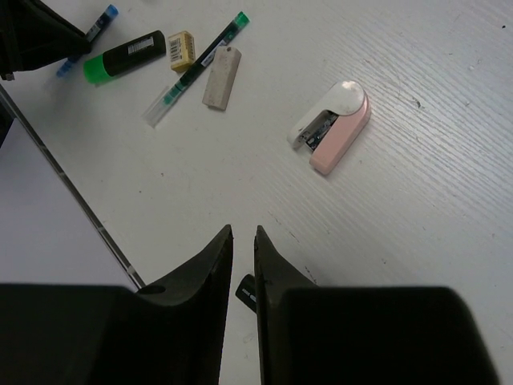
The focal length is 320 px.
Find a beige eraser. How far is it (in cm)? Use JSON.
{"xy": [222, 78], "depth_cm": 28.2}
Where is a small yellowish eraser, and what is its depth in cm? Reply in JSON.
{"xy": [182, 48], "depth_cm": 29.8}
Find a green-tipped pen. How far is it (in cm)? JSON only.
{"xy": [196, 67], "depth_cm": 29.9}
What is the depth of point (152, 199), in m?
0.330
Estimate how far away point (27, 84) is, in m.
0.420
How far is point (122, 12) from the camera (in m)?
0.347
